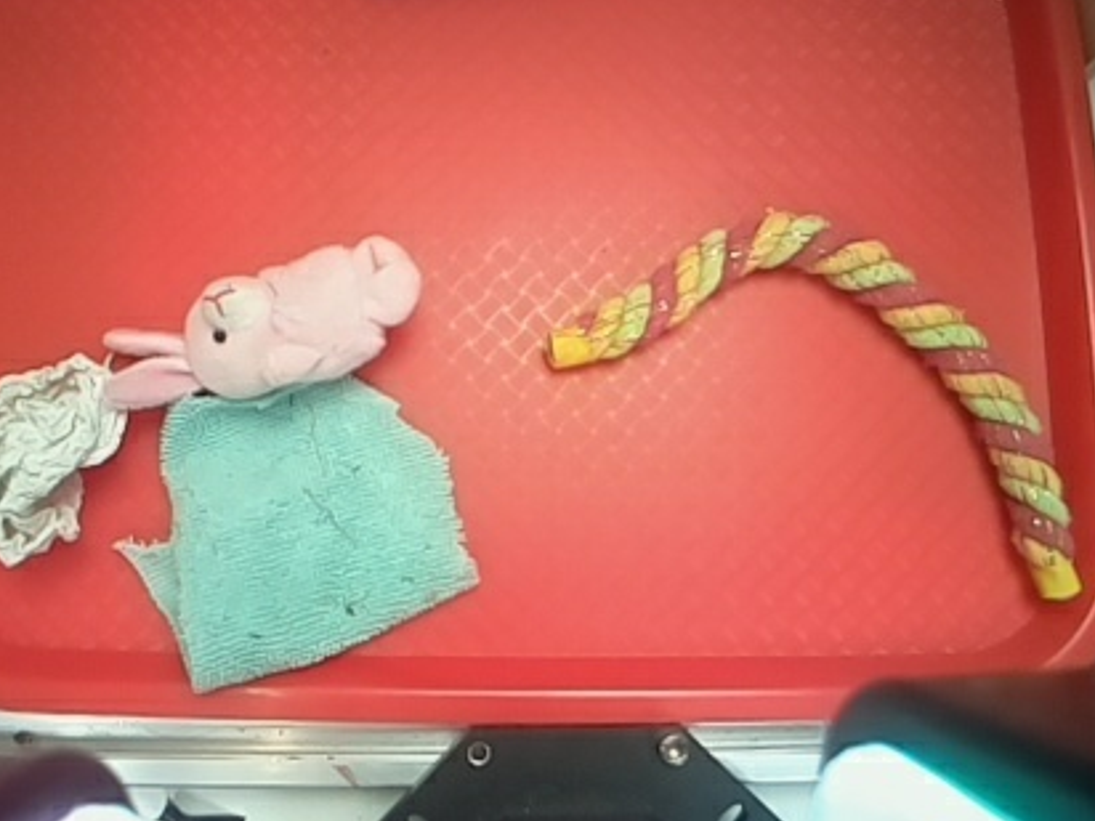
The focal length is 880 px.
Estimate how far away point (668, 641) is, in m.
0.281
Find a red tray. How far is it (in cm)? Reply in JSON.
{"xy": [809, 607], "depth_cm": 28.3}
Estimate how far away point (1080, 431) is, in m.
0.280
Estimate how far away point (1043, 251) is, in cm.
29.4
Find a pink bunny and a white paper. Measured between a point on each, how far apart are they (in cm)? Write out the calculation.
Pink bunny: pixel (280, 320), depth ≈ 25.9 cm
White paper: pixel (25, 453), depth ≈ 25.5 cm
Offset in the image plane ≈ 8.5 cm
Depth offset = 25.9 - 25.5 = 0.4 cm
Total distance = √(offset in the image plane² + depth offset²) = √(8.5² + 0.4²) = 8.5 cm
